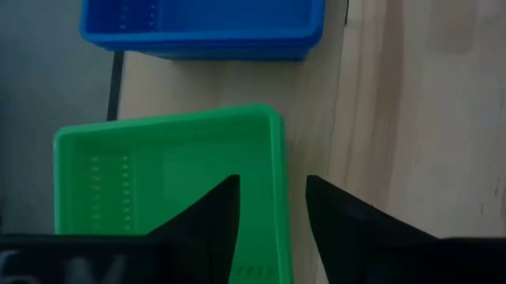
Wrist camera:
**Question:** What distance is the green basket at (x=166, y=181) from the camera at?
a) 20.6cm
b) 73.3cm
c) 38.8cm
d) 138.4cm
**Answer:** a)

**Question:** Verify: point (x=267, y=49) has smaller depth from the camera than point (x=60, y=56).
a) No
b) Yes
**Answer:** b)

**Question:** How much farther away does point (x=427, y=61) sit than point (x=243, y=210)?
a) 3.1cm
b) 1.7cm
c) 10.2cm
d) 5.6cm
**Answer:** c)

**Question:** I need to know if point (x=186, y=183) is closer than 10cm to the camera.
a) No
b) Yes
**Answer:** a)

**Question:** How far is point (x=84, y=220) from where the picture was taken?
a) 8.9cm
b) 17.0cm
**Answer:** b)

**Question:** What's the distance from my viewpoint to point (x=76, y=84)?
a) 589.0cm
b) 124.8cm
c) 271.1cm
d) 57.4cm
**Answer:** b)

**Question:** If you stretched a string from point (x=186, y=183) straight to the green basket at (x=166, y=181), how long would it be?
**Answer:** 1.8cm

